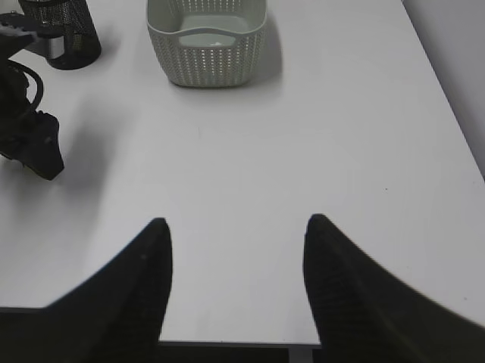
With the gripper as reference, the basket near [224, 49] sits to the left.
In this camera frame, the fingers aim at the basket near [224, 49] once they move up.
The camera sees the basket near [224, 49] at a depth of 43.2cm.
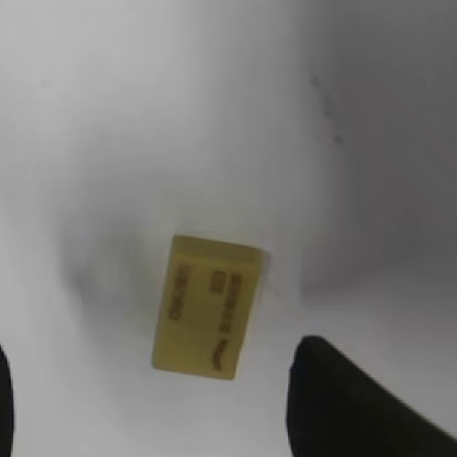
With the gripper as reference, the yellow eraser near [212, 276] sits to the right.
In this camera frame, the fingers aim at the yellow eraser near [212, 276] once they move up.
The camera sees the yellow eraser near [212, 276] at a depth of 13.0cm.
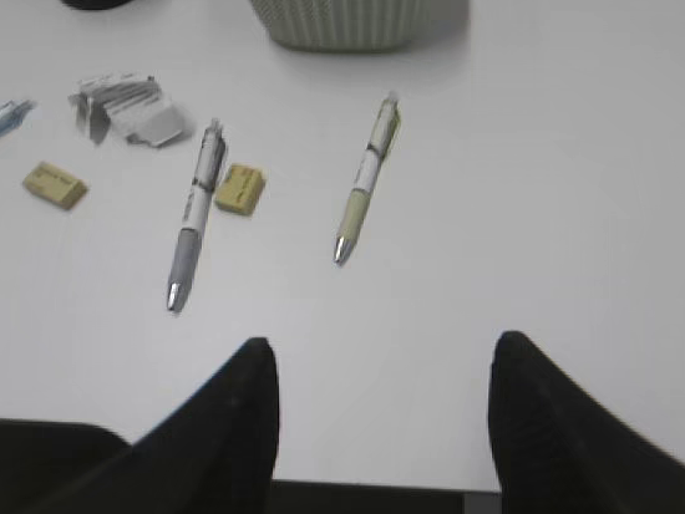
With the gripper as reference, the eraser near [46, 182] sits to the left.
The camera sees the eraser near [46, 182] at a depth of 39.4cm.
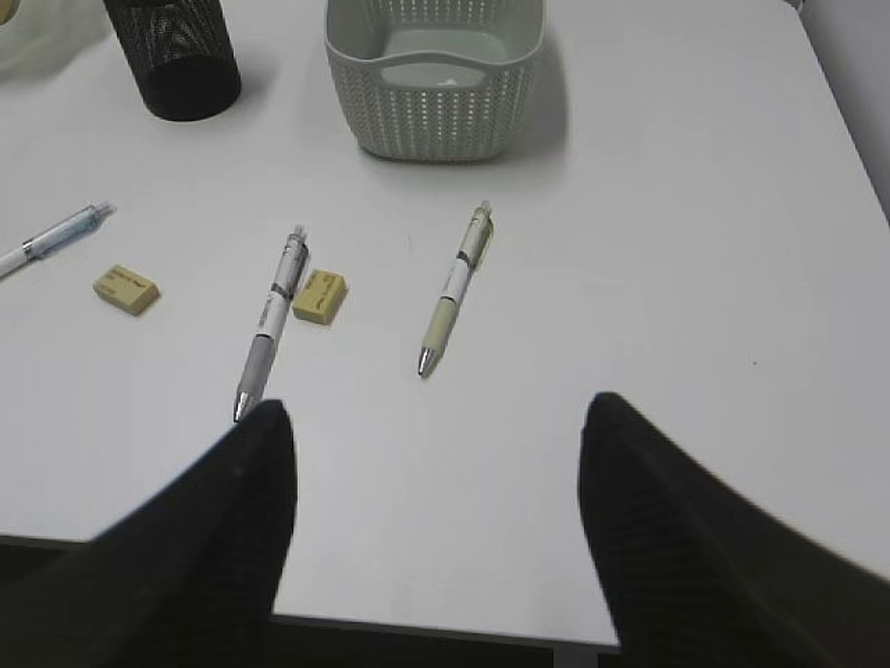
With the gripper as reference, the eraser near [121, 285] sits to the left.
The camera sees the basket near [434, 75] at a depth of 46.5cm.
